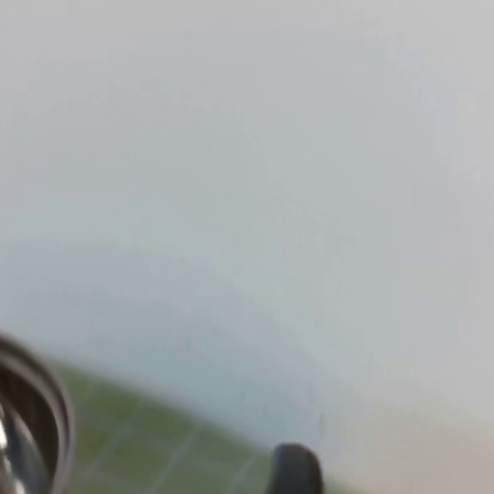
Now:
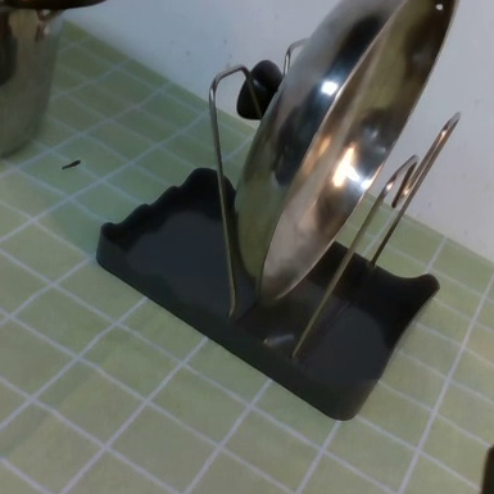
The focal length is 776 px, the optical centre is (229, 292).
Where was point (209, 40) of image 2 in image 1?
[285, 398]
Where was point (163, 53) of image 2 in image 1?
[233, 416]
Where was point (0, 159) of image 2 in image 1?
out of view
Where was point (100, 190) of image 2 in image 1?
out of view
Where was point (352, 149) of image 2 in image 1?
out of view
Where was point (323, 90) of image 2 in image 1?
out of view
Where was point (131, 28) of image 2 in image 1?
[187, 394]
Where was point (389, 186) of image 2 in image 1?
out of view
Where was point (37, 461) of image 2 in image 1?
out of view
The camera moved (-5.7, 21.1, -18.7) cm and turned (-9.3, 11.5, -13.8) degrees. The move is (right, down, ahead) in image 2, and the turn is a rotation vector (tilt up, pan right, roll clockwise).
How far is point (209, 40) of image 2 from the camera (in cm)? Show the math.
Match in image 1: (285, 398)
Lens distortion: small
Without the rotation = (285, 398) rotated by (9.3, -11.5, 13.8) degrees = (118, 264)
Parallax in y = 264 − 40 = 224 px
Pixels from centre = 264 − 292 = -28 px
Depth = (focal length × move down − pixels from centre × move ahead) ÷ parallax = (776 × 21.1 − (-28) × (-18.7)) ÷ 224 = (16373.6 − 523.6) ÷ 224 = 15850 ÷ 224 = 70.8 cm
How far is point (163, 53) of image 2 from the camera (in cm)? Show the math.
Match in image 1: (233, 416)
Lens distortion: small
Without the rotation = (233, 416) rotated by (9.3, -11.5, 13.8) degrees = (62, 270)
Parallax in y = 270 − 53 = 217 px
Pixels from centre = 270 − 292 = -22 px
Depth = (focal length × move down − pixels from centre × move ahead) ÷ parallax = (776 × 21.1 − (-22) × (-18.7)) ÷ 217 = (16373.6 − 411.4) ÷ 217 = 15962.2 ÷ 217 = 73.6 cm
